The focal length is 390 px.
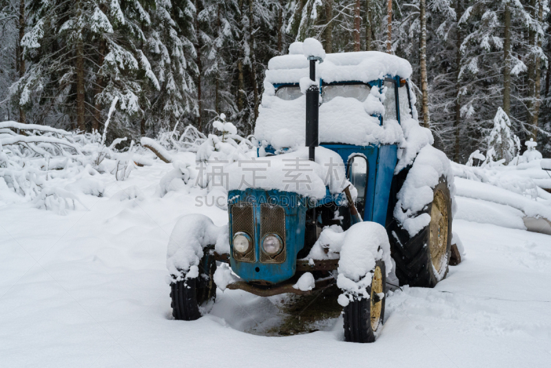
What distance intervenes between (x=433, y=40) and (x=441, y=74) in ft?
7.54

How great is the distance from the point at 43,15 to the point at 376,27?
12458 millimetres

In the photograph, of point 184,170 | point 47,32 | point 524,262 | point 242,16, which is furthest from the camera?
point 242,16

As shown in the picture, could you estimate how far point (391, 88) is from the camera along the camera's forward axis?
13.2ft

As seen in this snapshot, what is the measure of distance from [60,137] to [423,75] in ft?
40.1

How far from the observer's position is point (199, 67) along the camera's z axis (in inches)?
792

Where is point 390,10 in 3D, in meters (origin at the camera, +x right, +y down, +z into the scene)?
(4.12, -6.22, 14.01)

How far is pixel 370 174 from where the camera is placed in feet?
11.8

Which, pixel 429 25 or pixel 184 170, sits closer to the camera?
pixel 184 170

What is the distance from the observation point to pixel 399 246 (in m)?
3.80

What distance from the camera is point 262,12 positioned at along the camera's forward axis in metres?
19.5

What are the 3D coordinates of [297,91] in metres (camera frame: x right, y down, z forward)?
(0.23, -0.95, 3.98)

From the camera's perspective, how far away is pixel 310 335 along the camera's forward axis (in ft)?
9.33

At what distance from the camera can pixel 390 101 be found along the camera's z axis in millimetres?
3984

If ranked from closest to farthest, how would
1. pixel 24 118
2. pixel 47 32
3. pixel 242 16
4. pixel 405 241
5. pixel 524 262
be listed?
pixel 405 241 < pixel 524 262 < pixel 47 32 < pixel 24 118 < pixel 242 16

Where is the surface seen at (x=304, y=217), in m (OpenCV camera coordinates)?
(0.22, 0.26, 2.98)

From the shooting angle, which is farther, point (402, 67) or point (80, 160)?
point (80, 160)

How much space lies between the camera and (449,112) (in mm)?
19250

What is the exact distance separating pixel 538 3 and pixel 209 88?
670 inches

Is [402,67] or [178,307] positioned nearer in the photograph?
[178,307]

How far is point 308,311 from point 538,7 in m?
18.4

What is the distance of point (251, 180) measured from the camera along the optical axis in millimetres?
2852

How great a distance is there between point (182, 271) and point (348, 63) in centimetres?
245
